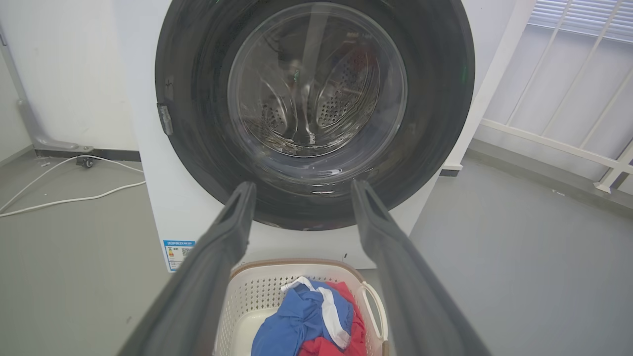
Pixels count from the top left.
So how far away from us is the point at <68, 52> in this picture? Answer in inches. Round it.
The point at <68, 52> sits about 31 in away.
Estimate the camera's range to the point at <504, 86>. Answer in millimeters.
1537 mm.
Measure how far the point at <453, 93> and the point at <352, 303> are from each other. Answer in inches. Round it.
About 18 in, straight-line.
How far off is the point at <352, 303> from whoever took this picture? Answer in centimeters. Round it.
About 51 cm from the camera.
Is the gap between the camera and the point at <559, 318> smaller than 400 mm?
No
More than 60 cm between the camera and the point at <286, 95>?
No
